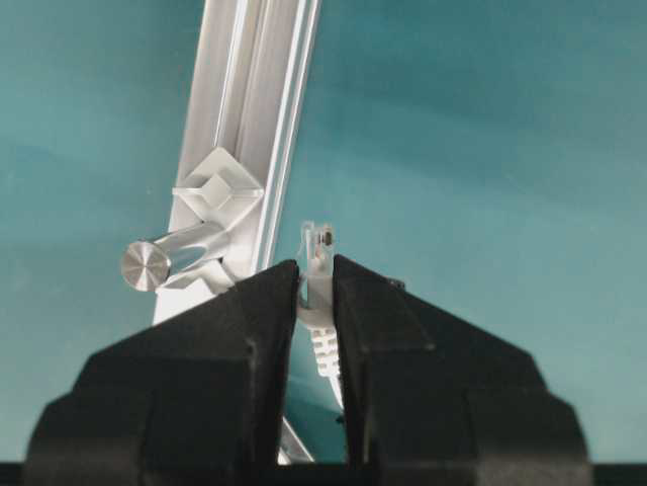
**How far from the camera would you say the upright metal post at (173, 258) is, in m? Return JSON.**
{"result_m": 0.153}

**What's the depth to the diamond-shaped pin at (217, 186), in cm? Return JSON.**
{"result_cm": 19.2}

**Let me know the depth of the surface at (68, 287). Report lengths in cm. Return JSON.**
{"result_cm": 24.2}

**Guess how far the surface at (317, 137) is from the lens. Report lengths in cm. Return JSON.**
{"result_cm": 22.2}

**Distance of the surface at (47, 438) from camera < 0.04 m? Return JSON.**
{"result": false}

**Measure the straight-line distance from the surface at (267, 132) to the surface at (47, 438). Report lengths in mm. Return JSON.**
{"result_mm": 140}

